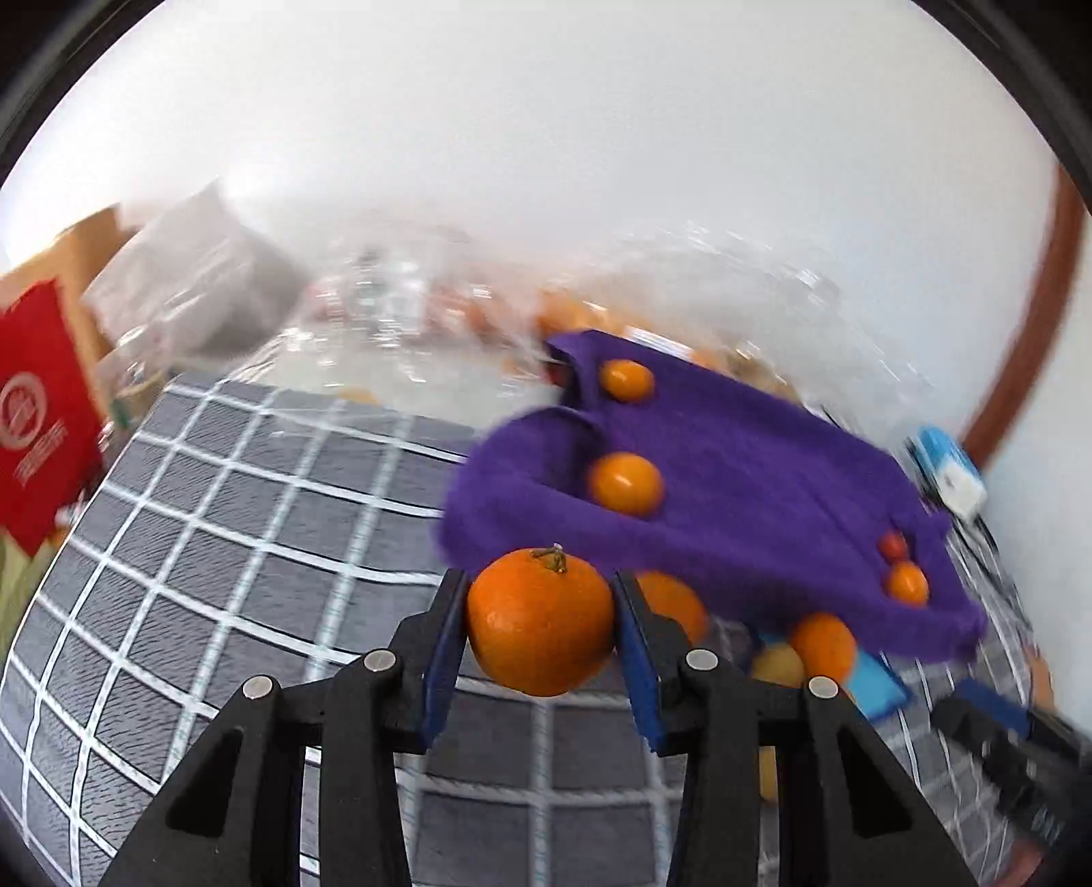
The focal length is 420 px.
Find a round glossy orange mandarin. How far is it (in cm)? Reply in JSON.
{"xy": [623, 482], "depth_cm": 19.6}
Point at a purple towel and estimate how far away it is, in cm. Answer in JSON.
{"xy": [775, 512], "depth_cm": 24.5}
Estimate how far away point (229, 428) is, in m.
0.187
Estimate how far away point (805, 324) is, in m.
0.367
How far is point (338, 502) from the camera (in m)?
0.181
